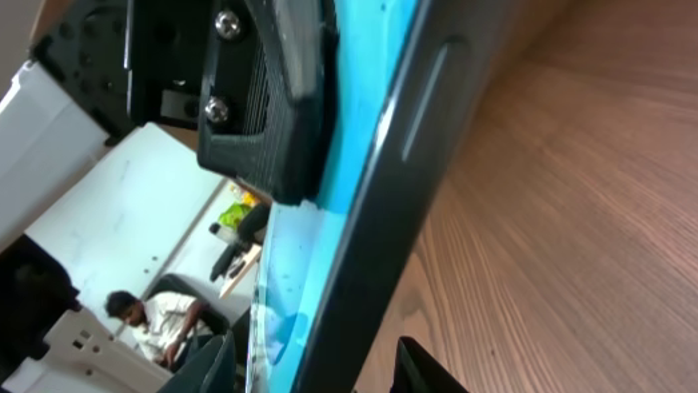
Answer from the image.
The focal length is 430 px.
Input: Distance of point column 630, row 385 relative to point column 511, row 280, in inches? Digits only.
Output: 6.4
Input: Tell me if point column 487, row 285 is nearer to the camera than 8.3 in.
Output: No
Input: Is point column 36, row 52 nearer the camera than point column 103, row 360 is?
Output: Yes
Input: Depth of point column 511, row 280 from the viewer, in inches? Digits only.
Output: 18.6
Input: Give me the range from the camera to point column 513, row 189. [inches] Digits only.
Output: 22.1
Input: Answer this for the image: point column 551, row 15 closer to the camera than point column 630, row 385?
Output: No
